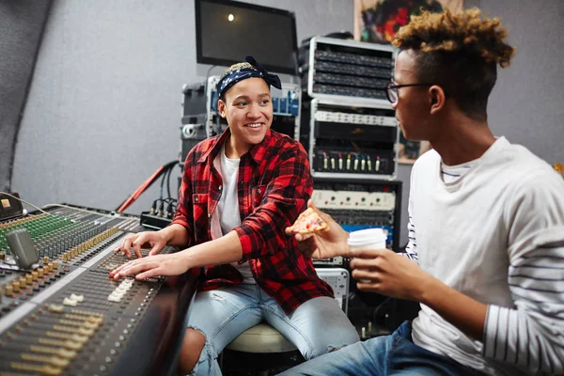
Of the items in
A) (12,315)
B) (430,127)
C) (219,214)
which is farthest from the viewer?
(219,214)

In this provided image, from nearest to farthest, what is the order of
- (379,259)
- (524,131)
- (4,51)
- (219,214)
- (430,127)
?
(379,259) < (430,127) < (219,214) < (4,51) < (524,131)

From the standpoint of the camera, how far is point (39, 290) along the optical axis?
103cm

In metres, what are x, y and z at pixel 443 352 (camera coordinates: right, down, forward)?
(0.41, 0.41, 1.20)

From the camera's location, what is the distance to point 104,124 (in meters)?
3.78

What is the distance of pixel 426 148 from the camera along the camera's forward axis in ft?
14.5

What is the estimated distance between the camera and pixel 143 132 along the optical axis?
12.6ft

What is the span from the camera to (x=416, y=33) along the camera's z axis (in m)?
1.23

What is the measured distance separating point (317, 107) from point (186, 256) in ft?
6.31

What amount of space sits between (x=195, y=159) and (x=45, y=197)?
224 centimetres

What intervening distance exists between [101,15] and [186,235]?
252cm

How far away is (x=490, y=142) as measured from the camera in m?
1.19

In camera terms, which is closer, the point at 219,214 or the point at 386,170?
the point at 219,214

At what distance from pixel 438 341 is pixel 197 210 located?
1.09m

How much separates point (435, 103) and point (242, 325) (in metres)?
1.01

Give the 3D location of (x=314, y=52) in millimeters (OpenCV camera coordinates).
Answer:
(214, -898, 3137)

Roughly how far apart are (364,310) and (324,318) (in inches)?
77.7

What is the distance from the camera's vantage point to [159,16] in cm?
380

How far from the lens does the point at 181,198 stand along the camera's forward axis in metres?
2.06

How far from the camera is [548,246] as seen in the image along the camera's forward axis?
3.21 feet

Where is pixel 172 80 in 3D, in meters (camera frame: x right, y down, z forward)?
(-0.90, -0.88, 3.89)

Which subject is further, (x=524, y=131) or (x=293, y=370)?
(x=524, y=131)

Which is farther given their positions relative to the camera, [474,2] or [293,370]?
[474,2]
